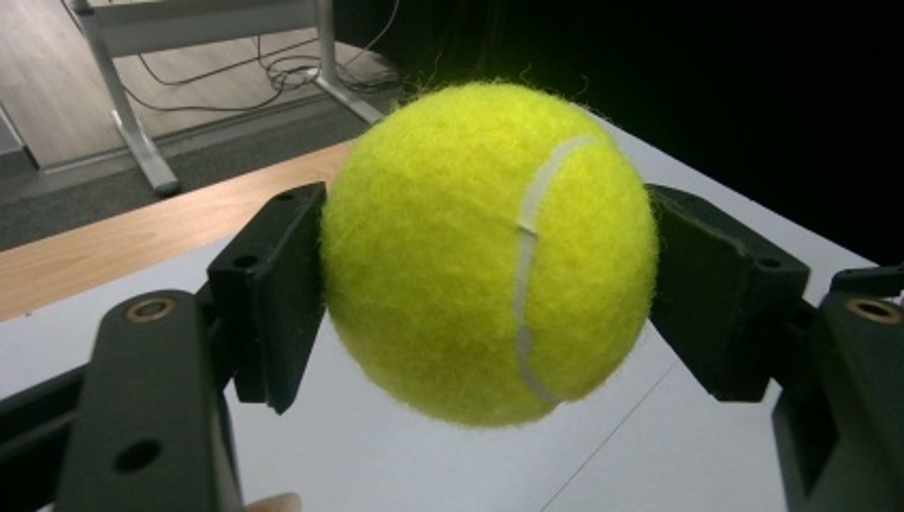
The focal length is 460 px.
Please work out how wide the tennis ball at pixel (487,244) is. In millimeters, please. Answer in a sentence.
The width of the tennis ball at pixel (487,244) is 67 mm.
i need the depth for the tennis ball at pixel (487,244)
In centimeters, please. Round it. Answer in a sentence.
The tennis ball at pixel (487,244) sits 8 cm from the camera.
